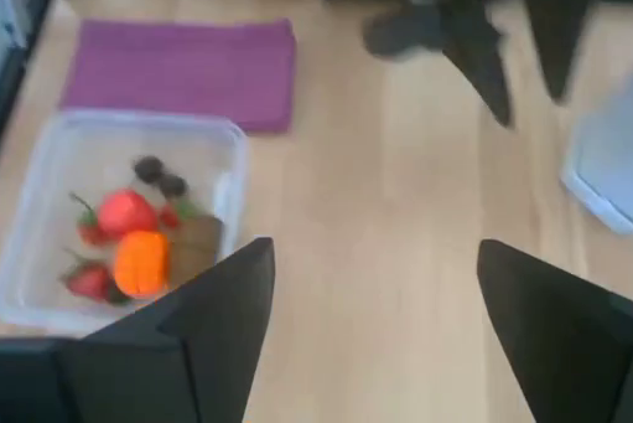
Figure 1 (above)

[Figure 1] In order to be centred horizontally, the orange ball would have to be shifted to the right.
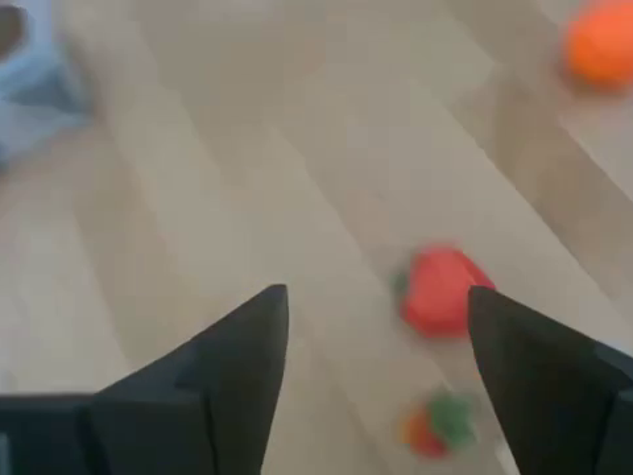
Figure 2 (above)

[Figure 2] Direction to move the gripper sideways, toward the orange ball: right.
